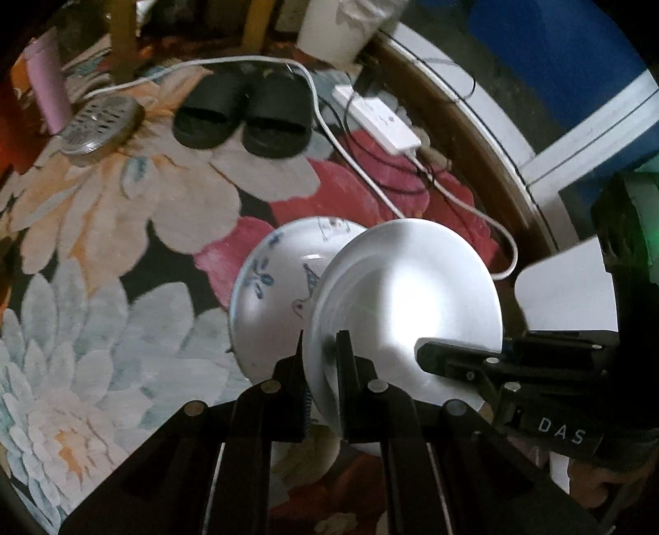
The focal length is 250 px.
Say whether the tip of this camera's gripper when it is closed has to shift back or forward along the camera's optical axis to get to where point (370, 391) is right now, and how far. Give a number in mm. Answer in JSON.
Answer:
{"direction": "back", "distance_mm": 56}

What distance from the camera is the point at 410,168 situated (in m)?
0.40

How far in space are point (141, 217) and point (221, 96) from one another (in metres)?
0.19

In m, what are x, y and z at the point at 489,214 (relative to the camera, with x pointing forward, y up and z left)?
(0.454, 0.128, -0.345)

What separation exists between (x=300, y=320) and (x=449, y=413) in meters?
0.17

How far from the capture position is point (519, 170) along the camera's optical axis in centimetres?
37.9

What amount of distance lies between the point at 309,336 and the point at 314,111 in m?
0.36

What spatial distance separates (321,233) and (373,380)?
17.8cm

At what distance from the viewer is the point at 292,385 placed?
0.08 m

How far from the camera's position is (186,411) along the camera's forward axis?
62 millimetres

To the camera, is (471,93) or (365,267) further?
(471,93)

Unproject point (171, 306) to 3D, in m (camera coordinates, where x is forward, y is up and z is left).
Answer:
(0.214, -0.032, 0.155)

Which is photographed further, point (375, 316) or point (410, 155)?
point (410, 155)

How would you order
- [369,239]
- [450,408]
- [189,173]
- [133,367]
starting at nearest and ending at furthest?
1. [450,408]
2. [369,239]
3. [133,367]
4. [189,173]

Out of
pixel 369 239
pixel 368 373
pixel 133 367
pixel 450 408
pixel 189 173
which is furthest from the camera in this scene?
pixel 189 173

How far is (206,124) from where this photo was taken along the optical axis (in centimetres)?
28.2

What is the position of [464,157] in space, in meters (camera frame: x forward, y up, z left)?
(0.448, 0.252, -0.292)

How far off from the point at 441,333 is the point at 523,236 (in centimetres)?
43.8

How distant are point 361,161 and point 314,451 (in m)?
0.39

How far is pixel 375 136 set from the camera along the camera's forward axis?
15.11 inches

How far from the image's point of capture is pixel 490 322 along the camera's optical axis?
118 mm

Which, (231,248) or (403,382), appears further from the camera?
(231,248)

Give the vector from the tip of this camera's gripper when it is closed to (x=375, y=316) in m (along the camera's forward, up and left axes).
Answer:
(0.009, 0.011, -0.027)

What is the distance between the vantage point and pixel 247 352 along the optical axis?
0.589 ft

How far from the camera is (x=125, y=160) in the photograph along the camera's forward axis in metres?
0.23

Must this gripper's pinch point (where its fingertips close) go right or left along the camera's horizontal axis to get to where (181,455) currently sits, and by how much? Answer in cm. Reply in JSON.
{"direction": "left", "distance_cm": 3.8}

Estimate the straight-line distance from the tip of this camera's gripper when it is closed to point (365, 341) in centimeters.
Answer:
2.2
